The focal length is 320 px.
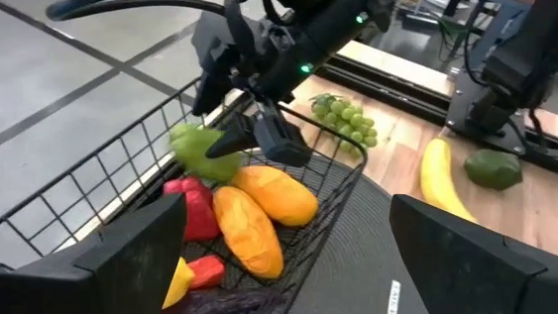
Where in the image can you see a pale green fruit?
(198, 150)

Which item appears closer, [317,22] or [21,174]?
[317,22]

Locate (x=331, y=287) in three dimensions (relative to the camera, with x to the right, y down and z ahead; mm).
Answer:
(58, 147, 363)

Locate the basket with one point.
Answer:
[96,186]

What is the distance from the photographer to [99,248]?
0.216 ft

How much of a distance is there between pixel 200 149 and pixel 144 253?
293 millimetres

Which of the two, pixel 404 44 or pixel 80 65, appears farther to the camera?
pixel 404 44

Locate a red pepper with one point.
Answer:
(190, 210)

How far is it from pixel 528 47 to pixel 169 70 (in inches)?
74.61

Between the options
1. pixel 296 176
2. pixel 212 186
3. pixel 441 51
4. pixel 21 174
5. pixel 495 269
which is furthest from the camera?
pixel 441 51

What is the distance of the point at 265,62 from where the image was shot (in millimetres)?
277

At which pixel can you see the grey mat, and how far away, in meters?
(383, 260), 0.394 meters

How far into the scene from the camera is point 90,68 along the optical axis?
6.254 ft

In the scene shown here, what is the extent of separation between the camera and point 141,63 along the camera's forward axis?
200.6 cm

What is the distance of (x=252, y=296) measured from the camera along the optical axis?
32.2cm

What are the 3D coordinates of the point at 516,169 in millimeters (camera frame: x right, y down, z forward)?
(345, 19, 476)

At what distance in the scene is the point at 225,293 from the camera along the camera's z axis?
1.042ft

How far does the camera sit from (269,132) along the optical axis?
0.272 m

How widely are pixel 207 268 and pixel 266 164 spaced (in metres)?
0.186

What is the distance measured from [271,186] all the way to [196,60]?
75.31 inches

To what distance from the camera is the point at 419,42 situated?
2.307 meters
